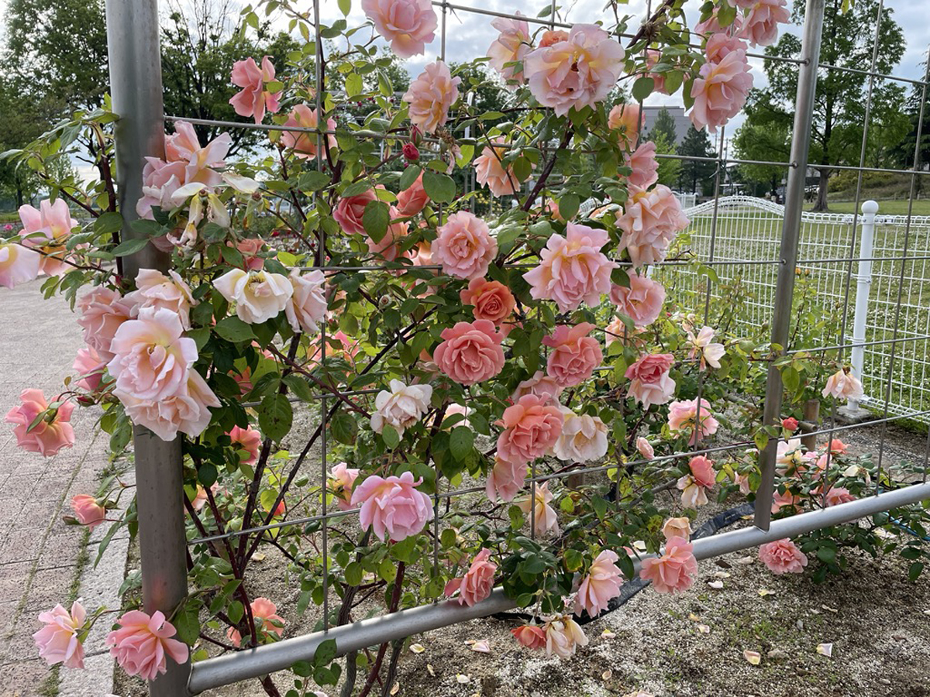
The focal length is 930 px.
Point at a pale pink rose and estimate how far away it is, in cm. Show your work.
Location: (575, 69)
Opposite edges: (530, 91), (620, 46)
Span in the image = sqrt((620 - 530)^2 + (91 - 46)^2) = 101 px
Real span: about 10.0 cm
Distance = focal length * real span / span in the image = 930 * 10.0 / 101 = 92.1 cm
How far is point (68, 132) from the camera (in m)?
0.846
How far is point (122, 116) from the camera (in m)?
0.896
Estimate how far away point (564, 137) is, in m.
1.006
